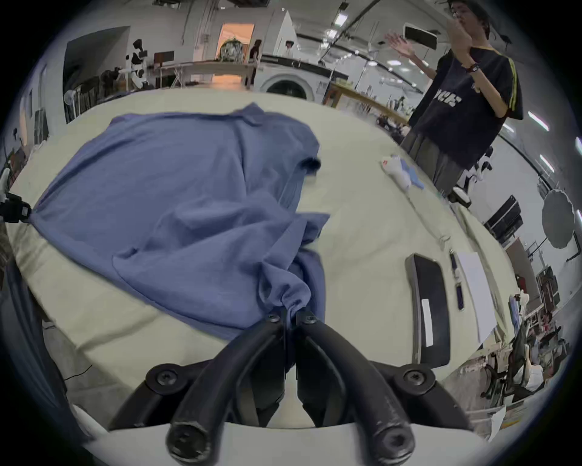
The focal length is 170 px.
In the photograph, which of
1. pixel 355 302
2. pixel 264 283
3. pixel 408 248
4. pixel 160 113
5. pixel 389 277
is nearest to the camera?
pixel 264 283

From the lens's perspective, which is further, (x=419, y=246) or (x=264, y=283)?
(x=419, y=246)

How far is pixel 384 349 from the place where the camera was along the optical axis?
13.7 centimetres

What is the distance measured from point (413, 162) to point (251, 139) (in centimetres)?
72.2

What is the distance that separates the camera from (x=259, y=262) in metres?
0.140

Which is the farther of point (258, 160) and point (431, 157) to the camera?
point (431, 157)

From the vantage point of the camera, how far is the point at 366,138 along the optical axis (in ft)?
1.884

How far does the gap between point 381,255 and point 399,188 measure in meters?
0.252

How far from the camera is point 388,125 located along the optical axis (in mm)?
4673

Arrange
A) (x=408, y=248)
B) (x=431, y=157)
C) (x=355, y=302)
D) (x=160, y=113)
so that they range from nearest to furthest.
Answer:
(x=355, y=302), (x=408, y=248), (x=160, y=113), (x=431, y=157)

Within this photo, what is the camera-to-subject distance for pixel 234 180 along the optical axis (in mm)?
226

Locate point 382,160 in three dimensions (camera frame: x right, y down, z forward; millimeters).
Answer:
(256, -201, 409)

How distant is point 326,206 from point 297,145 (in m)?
0.155

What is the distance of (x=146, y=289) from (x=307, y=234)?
178 millimetres

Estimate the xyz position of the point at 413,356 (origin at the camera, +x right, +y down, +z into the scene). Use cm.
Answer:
(14.2, 14.3, 13.2)

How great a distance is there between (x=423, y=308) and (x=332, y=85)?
62.02 inches

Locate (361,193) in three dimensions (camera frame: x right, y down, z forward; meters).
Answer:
(0.129, -0.072, 0.292)

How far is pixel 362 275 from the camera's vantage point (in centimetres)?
18.8

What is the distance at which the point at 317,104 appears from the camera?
80.9cm

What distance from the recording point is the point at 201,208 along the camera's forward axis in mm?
183

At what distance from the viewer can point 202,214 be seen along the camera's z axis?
175mm

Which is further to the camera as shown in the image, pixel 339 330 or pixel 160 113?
pixel 160 113

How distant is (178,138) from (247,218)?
26.8cm
